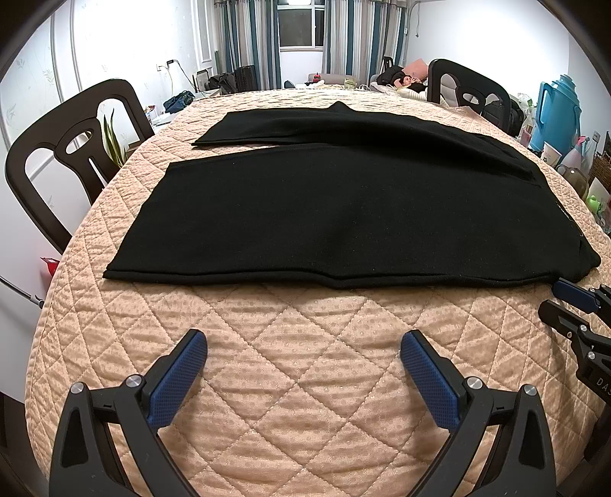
What's the straight distance from the peach quilted table cover seen at (x=305, y=382) over to the surface at (x=126, y=230)? Report lengths in mm. A rough figure will do. Just the number.
Answer:
188
Now find how far the surface at (x=283, y=100) is from the surface at (x=162, y=239). Report lengths in mm. A rough figure will do. Just the number.
Answer:
404
Which is farther from the spot the photo was taken from, the surface at (x=282, y=233) or the surface at (x=283, y=100)?
Answer:
surface at (x=283, y=100)
Measured from the camera, is the surface at (x=126, y=230) farther than the peach quilted table cover seen at (x=305, y=382)?
Answer:
Yep.
How far is the surface at (x=338, y=216) located from the surface at (x=282, y=233)? Report lengths in mm. A rough figure will do. Just the number.
Answer:
41
Where along the depth axis is the surface at (x=162, y=239), counting from the camera? Report lengths in mm. A rough figure will do. Just the number.
Answer:
152
